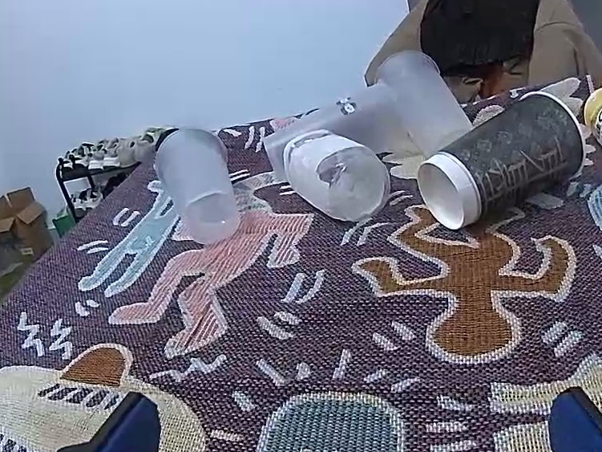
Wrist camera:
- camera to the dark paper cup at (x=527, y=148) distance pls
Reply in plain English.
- About 0.38 m from the camera.
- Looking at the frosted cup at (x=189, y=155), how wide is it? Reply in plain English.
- Somewhere near 0.06 m.
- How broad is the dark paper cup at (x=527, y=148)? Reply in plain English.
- About 0.07 m.
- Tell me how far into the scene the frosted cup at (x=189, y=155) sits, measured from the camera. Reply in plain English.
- It's roughly 0.51 m from the lens.
